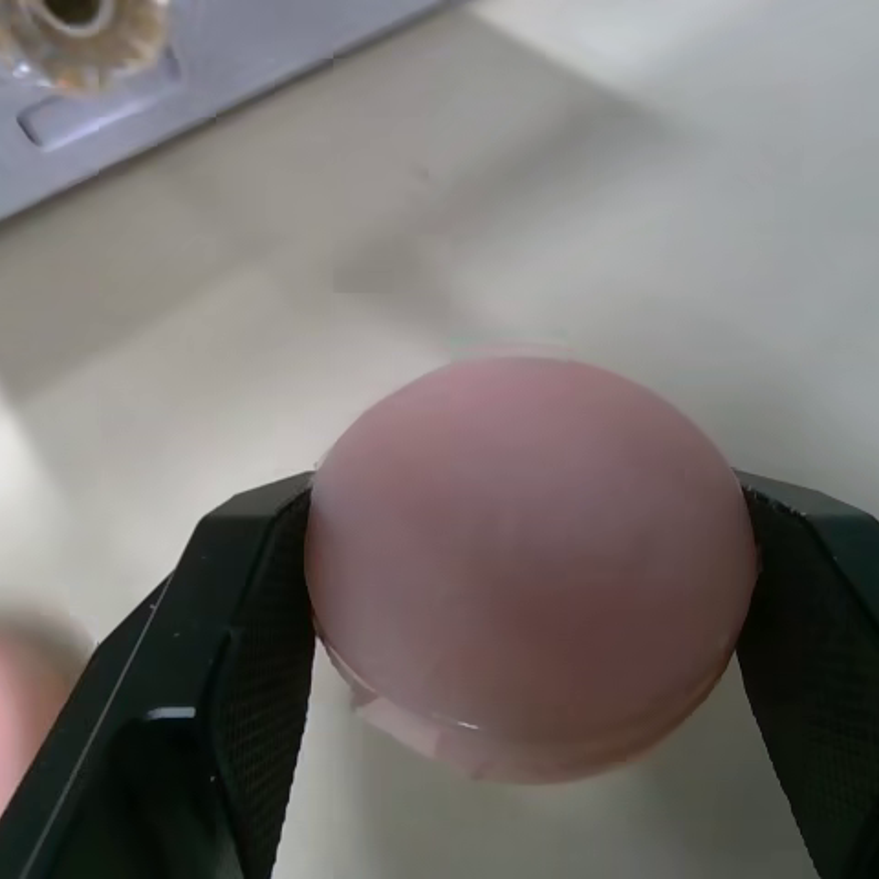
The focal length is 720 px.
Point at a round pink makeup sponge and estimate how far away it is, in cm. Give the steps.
Pixel: (533, 550)
Opposite edges: (309, 547), (750, 591)
Apparent size = sqrt((750 - 309)**2 + (591 - 547)**2) = 443 px
Physical size ~ 5.1 cm
Depth = focal length * physical size / apparent size = 720 * 5.1 / 443 = 8.3 cm
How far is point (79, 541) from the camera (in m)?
0.135
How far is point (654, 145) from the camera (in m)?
0.187
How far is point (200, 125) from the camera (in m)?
0.200
